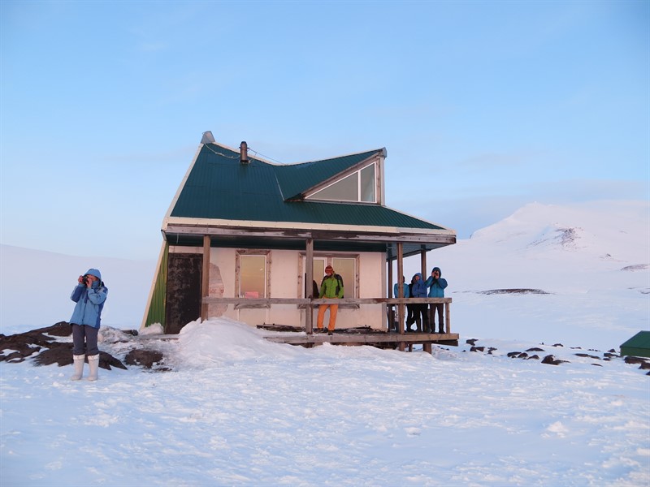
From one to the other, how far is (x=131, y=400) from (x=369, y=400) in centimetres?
336

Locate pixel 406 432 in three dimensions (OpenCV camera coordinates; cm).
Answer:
(96, 223, 631)

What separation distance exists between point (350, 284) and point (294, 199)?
10.2ft

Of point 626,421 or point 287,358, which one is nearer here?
point 626,421

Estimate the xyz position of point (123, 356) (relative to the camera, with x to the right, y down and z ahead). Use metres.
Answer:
(-4.17, 2.35, 11.09)

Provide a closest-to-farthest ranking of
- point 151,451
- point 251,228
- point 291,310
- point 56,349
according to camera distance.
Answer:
point 151,451 < point 56,349 < point 251,228 < point 291,310

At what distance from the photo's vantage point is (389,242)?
1470 centimetres

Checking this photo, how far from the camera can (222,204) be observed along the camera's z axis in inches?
554

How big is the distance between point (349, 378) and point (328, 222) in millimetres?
5382

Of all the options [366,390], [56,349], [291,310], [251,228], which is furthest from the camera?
[291,310]

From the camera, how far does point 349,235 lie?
45.8 feet

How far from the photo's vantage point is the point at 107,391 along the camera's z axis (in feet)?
25.6

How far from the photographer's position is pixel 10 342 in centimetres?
1162

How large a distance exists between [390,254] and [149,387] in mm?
11255

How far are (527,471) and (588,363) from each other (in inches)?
438

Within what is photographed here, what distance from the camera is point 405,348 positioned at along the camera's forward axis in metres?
15.5

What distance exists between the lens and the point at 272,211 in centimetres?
1429

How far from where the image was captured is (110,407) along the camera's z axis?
6820mm

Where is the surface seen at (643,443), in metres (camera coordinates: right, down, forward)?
(3.45, 2.17, 5.79)

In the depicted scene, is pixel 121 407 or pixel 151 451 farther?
pixel 121 407

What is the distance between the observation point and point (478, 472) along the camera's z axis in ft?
16.3

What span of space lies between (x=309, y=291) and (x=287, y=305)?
8.09 ft
